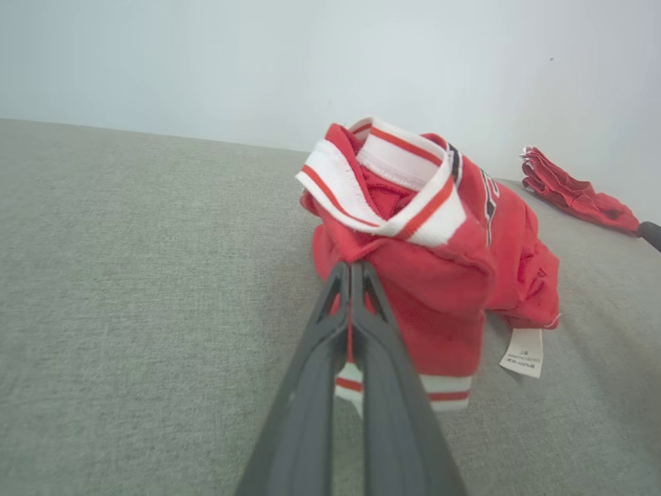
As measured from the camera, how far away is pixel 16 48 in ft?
1.461

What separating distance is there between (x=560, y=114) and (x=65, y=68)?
0.904 metres

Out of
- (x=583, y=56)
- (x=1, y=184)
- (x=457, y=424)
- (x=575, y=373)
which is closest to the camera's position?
(x=457, y=424)

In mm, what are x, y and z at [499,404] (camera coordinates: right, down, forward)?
(104, 96, 193)

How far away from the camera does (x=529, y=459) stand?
173mm

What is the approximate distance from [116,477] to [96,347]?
2.52 inches

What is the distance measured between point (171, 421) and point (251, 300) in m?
0.079

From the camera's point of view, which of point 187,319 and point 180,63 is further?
point 180,63

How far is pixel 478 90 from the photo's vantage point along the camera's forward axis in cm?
63.4

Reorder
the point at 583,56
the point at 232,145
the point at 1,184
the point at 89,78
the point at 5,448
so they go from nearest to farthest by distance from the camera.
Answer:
the point at 5,448, the point at 1,184, the point at 232,145, the point at 89,78, the point at 583,56

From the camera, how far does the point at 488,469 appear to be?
0.166m

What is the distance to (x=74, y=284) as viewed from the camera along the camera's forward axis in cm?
19.1

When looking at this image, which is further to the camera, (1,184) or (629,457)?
(1,184)

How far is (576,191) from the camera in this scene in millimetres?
458

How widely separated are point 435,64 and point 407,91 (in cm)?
6.4

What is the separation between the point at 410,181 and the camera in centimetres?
13.9

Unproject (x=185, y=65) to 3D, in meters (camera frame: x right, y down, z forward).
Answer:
(-0.213, -0.269, 0.505)

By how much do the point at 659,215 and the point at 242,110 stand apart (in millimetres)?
1297

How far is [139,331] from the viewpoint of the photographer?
0.584 ft

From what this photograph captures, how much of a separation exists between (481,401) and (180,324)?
0.597 ft

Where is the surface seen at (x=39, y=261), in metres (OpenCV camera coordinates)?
(-0.172, 0.008, 0.198)

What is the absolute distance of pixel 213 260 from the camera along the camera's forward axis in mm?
226

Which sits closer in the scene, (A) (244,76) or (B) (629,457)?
(B) (629,457)
